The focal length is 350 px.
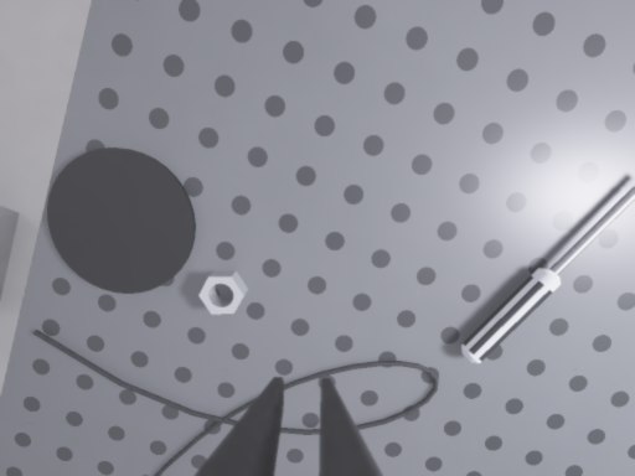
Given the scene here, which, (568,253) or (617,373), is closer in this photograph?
(568,253)

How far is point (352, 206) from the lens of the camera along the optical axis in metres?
0.23

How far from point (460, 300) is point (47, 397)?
1.022 ft

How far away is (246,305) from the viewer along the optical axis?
0.25 m

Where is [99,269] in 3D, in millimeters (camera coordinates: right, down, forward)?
(-148, 22, 240)

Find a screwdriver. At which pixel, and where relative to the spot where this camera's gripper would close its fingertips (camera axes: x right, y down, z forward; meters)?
(533,291), offset (0.141, -0.005, 0.134)

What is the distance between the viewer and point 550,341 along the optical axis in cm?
24.6

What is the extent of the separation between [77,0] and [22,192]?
587 mm

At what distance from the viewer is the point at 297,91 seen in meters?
0.22

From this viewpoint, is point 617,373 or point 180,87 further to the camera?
point 617,373

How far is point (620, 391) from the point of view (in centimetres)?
25.2

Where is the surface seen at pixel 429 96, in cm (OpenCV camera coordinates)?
(6.9, -8.8, 21.7)

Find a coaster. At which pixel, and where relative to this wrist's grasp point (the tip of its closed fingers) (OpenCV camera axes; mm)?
(120, 220), offset (-126, -51, 144)

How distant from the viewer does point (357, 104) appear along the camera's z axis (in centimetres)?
21.9

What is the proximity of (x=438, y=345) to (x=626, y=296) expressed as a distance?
0.426 feet

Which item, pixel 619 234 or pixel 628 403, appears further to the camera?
pixel 628 403

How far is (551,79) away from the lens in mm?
214

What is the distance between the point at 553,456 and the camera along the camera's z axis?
10.36 inches

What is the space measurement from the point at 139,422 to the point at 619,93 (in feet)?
1.30

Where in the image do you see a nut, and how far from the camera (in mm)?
(215, 299), 239 mm
